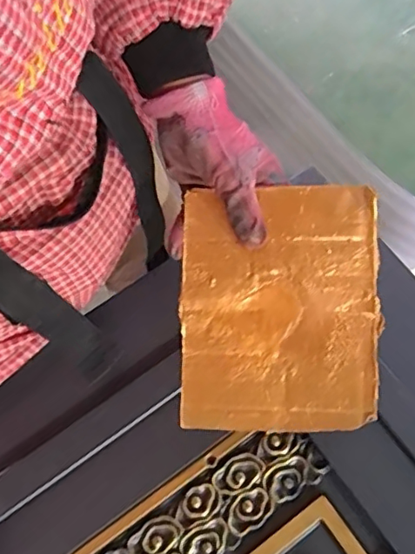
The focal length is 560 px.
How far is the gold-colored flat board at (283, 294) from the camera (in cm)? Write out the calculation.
Endpoints: (281, 185), (281, 431)
Actual size: about 17.6 cm
Size in pixels = 431 - 185 = 246 px
Depth = focal length * actual size / size in pixels = 560 * 17.6 / 246 = 40.1 cm
